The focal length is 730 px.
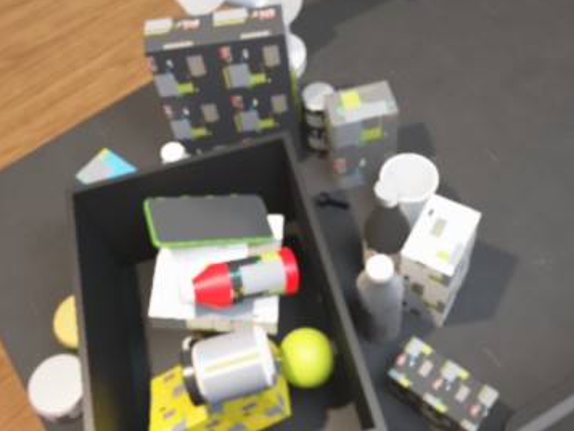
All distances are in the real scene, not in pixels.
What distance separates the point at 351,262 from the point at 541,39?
55.6 centimetres

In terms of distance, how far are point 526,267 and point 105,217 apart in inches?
23.67

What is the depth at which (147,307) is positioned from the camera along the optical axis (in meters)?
1.08

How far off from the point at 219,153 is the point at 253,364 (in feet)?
0.91

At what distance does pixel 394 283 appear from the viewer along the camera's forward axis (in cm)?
90.4

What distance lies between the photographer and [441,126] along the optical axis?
1200 millimetres

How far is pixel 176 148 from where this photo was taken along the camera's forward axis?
42.04 inches

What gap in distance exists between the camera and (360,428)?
38.05 inches

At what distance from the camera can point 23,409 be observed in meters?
1.99

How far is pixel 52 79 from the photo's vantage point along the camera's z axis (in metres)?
2.60

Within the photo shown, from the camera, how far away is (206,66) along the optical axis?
0.97 meters

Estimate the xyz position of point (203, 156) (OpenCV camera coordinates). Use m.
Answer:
(-0.109, -0.077, 0.941)

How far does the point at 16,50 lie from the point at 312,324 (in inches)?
83.19

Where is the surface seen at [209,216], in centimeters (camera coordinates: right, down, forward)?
(-9.8, 0.0, 92.7)
